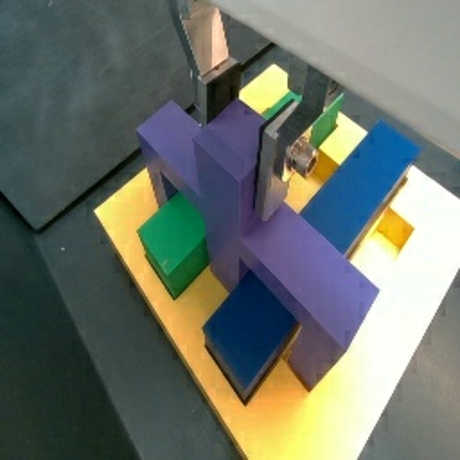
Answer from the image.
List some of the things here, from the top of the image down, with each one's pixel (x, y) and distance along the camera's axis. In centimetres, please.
- green block: [288, 97]; 25.1 cm
- green block: [326, 123]; 25.6 cm
- blue block: [351, 198]; 20.3 cm
- green block: [175, 238]; 19.6 cm
- yellow board: [412, 252]; 21.3 cm
- blue block: [250, 329]; 16.4 cm

